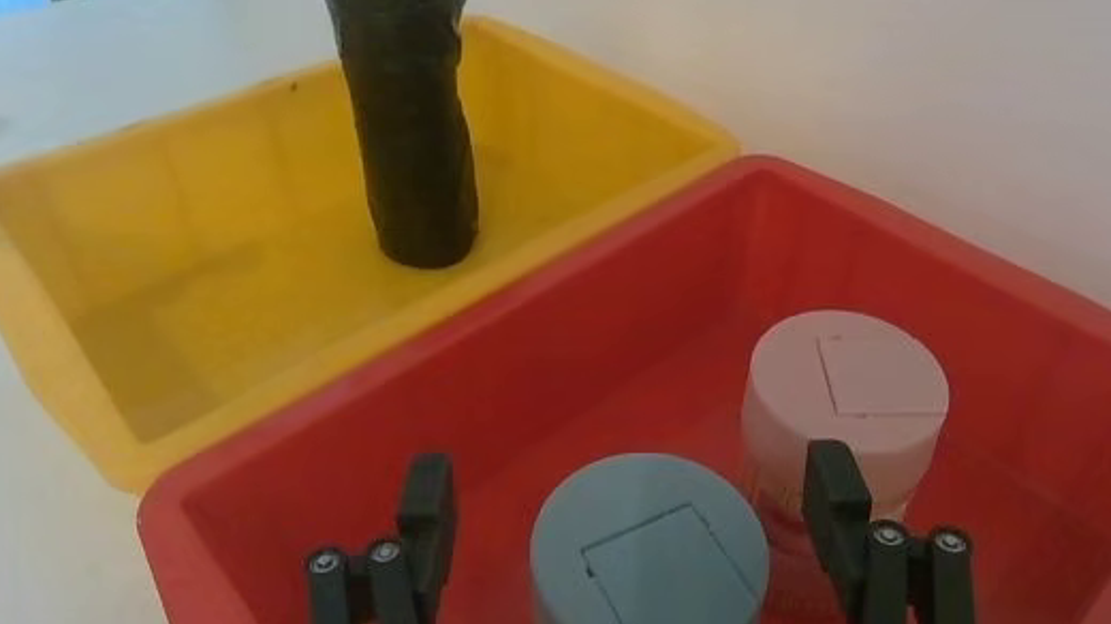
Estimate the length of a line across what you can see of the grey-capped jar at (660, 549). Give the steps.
Physical span ≈ 5.0 cm
Opposite edges: (530, 551), (767, 548)
Span in the image = √((767 − 530)² + (551 − 548)²) = 237 px
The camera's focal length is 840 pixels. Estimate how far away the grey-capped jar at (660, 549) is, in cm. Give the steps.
Depth = focal length × physical span ÷ span in the image = 840 × 5.0 ÷ 237 = 17.7 cm
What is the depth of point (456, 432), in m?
0.259
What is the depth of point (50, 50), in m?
0.546
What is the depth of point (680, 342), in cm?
32.8
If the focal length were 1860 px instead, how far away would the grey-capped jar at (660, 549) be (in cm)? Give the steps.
Depth = focal length × physical span ÷ span in the image = 1860 × 5.0 ÷ 237 = 39.2 cm
